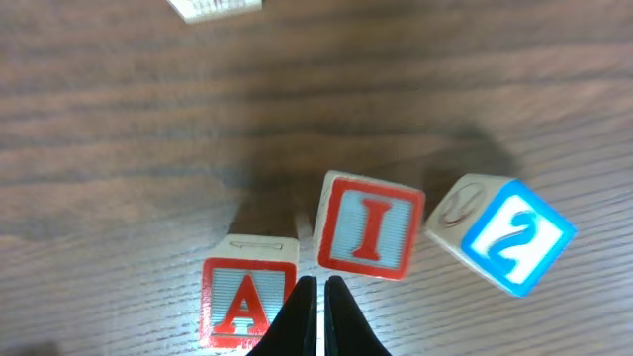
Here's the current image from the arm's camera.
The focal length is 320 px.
Is pixel <598, 190> out past 20 centimeters from the camera?
a: Yes b: No
=> b
I need to know which of pixel <461, 311> and pixel <368, 222> is farther from the camera.
a: pixel <368, 222> b: pixel <461, 311>
=> b
Kindly provide the distance between pixel <115, 284> and pixel <461, 311>.
a: 26.3 centimeters b: 14.4 centimeters
=> b
What depth does the camera see pixel <563, 337> at?
a: 23.9 centimeters b: 14.0 centimeters c: 40.8 centimeters
=> b
what depth is pixel <161, 200> at
a: 27.2 centimeters b: 12.7 centimeters c: 124.5 centimeters d: 58.1 centimeters
=> b
Estimate the distance between the camera and pixel <130, 158>.
a: 12.5 centimeters b: 21.1 centimeters
=> a
